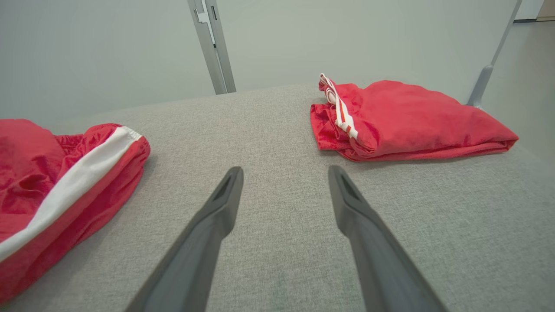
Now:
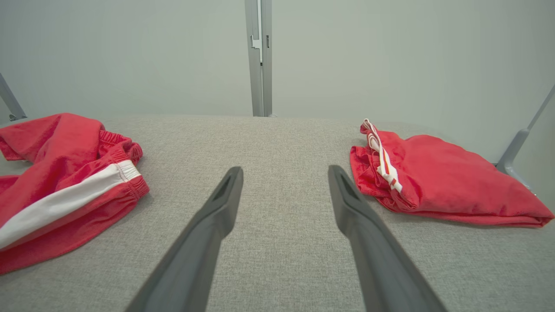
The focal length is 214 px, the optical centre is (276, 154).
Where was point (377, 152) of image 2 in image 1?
[334, 105]
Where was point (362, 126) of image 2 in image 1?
[320, 83]
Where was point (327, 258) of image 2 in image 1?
[290, 221]
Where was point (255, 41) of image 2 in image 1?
[200, 15]
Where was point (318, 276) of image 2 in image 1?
[281, 241]
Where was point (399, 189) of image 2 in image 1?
[355, 135]
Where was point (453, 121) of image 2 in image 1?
[418, 69]
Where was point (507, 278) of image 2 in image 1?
[477, 206]
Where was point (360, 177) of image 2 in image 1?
[319, 133]
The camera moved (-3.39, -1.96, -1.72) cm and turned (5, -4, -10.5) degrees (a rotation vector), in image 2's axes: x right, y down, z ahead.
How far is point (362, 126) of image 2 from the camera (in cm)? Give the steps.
Match in image 1: (320, 83)
Lens distortion: small
Corrected for the turn = (320, 83) rotated by (-5, 4, 10.5) degrees = (345, 112)
Parallax in x = 345 - 362 = -17 px
Pixels from centre = 345 - 276 = 69 px
Depth = (focal length * move right - pixels from centre * move ahead) / parallax = (214 * (-3.39) - 69 * (-1.72)) / (-17) = (-725.46 - (-118.68)) / (-17) = -606.78 / (-17) = 35.7 cm
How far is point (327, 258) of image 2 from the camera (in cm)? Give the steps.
Match in image 1: (290, 221)
Lens distortion: small
Corrected for the turn = (290, 221) rotated by (-5, 4, 10.5) degrees = (291, 245)
Parallax in x = 291 - 327 = -36 px
Pixels from centre = 291 - 276 = 15 px
Depth = (focal length * move right - pixels from centre * move ahead) / parallax = (214 * (-3.39) - 15 * (-1.72)) / (-36) = (-725.46 - (-25.8)) / (-36) = -699.66 / (-36) = 19.4 cm
